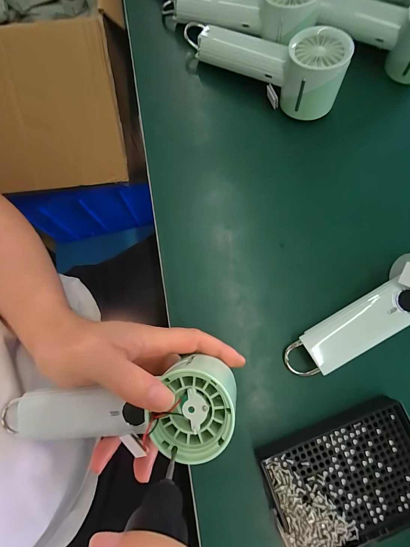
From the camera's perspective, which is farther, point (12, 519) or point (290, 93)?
point (290, 93)

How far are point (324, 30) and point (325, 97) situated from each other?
6.2 cm

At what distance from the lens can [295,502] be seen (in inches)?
9.18

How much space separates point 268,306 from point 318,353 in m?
0.066

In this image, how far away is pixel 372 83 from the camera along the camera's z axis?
0.358 m

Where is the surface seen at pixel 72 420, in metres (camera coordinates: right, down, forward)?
(-0.105, 0.116, 0.218)

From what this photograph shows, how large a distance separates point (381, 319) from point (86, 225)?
98.6 cm

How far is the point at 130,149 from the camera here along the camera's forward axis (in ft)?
2.148

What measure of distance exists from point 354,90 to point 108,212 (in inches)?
31.32

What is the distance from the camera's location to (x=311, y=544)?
22.4 centimetres

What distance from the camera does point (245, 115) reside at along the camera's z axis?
1.074 ft

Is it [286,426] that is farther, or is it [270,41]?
[270,41]

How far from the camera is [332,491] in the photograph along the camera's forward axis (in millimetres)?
237

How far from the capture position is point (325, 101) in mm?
301

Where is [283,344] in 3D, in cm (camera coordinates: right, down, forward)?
(8.0, 7.3, 28.0)

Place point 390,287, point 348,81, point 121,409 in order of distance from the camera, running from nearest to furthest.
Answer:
1. point 121,409
2. point 390,287
3. point 348,81

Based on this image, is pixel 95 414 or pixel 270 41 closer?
pixel 95 414

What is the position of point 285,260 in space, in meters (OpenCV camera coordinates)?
(0.090, -0.014, 0.306)

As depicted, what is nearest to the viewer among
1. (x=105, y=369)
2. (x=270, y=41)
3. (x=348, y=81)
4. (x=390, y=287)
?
(x=105, y=369)

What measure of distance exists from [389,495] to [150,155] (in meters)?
0.426

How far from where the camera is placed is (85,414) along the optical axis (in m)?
0.217

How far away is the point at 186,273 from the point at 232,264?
0.052 m

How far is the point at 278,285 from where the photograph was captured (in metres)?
0.299
